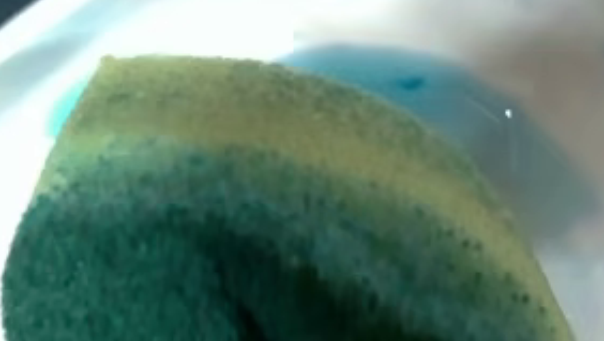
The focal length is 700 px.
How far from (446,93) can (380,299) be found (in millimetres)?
55

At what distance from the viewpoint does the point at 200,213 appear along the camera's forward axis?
0.194ft

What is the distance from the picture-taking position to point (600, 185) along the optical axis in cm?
12.2

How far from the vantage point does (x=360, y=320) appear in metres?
0.059

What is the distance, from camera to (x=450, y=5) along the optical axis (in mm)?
101

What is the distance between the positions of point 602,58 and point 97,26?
78 millimetres

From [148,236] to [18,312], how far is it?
1.6 centimetres

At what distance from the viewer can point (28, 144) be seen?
3.49 inches

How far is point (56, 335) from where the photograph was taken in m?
0.063

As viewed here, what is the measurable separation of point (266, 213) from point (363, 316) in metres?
0.012

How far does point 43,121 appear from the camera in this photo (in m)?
0.088

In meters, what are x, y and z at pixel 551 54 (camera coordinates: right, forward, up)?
(0.039, 0.110, 0.018)

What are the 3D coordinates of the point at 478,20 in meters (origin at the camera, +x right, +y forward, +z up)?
(0.026, 0.103, 0.022)

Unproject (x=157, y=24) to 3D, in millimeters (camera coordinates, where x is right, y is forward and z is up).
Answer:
(-19, 89, 19)

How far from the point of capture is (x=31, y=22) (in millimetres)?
89

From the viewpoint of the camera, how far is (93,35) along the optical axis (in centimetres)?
8.8

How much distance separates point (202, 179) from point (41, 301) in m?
0.019
